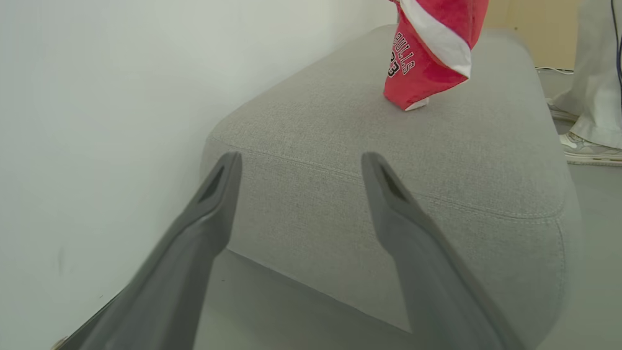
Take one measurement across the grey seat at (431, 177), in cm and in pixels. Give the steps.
Physical size ≈ 47.9 cm
Edges: (205, 148), (576, 196)
Apparent size = √((576 - 205)² + (196 - 148)²) = 374 px
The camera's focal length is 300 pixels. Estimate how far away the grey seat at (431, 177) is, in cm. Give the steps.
Depth = focal length · physical size / apparent size = 300 · 47.9 / 374 = 38.4 cm
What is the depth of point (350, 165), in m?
0.37
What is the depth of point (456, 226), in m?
0.31
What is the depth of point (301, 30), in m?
0.85
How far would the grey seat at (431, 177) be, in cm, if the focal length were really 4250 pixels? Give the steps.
Depth = focal length · physical size / apparent size = 4250 · 47.9 / 374 = 544.3 cm
